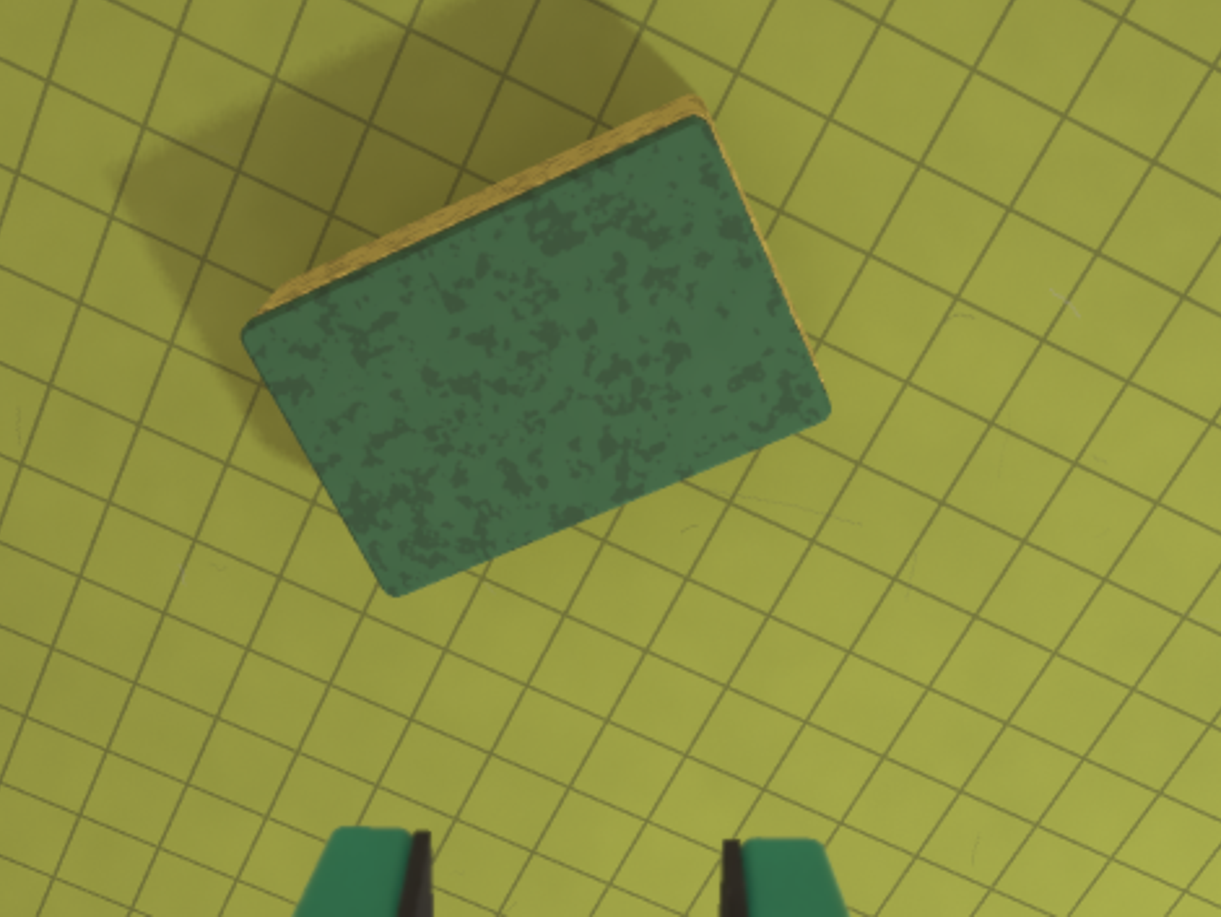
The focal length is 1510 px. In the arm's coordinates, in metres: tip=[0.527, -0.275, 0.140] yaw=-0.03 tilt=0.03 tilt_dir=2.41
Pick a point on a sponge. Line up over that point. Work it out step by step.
Sponge: pixel (541, 351)
Spot straight below the gripper: (614, 417)
Error right in the image ≈ -0.013 m
Error up in the image ≈ 0.013 m
Image right, in the arm's axes = (cos(yaw), sin(yaw)) = (cos(-0.03), sin(-0.03)) = (1.000, -0.030)
Image up, in the arm's axes = (-sin(yaw), cos(yaw)) = (0.030, 1.000)
Move = error right × image right + error up × image up = -0.013 × (1.000, -0.030) + 0.013 × (0.030, 1.000) = (-0.013, 0.013) m
Goal = tip + move = (0.527, -0.275) + (-0.013, 0.013) = (0.514, -0.262) m
Length of the move = √((-0.013)² + 0.013²) = 0.018 m
Already lined up (within 0.02 m)? 0.018 < 0.02, so yes
